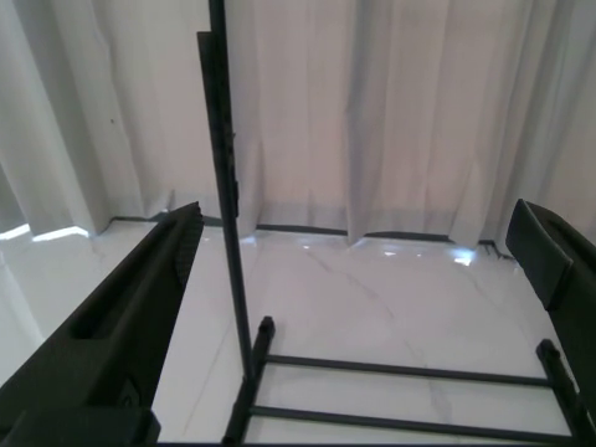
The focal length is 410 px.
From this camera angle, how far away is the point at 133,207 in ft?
5.125

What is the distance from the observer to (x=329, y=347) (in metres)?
1.031

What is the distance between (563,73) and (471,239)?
1.874 ft

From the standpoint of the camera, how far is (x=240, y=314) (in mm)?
706

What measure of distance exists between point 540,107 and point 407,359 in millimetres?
812

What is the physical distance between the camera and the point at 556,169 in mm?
1215

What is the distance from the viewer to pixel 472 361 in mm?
974

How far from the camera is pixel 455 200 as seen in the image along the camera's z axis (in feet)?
4.516

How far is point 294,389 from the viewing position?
92.2 cm

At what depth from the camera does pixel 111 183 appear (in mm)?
1514

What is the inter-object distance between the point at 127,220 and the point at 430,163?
1.140 meters

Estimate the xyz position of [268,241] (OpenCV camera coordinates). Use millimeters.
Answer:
(-101, 66, 1463)

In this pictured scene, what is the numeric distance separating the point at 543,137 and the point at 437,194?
37.4cm

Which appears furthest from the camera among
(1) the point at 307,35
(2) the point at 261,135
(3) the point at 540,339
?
(2) the point at 261,135

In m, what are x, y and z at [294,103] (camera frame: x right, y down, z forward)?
(-0.007, -0.385, 1.299)

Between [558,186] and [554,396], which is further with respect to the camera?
[558,186]

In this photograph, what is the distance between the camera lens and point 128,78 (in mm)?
1325

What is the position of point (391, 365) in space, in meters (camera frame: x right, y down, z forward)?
(0.232, 0.350, 0.971)

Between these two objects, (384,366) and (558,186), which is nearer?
(384,366)

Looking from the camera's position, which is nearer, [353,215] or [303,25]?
[303,25]

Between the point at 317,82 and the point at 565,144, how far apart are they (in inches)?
31.02

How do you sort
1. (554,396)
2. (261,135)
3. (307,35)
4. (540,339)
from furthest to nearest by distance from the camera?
(261,135) → (307,35) → (540,339) → (554,396)

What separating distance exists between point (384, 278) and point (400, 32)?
2.439 feet
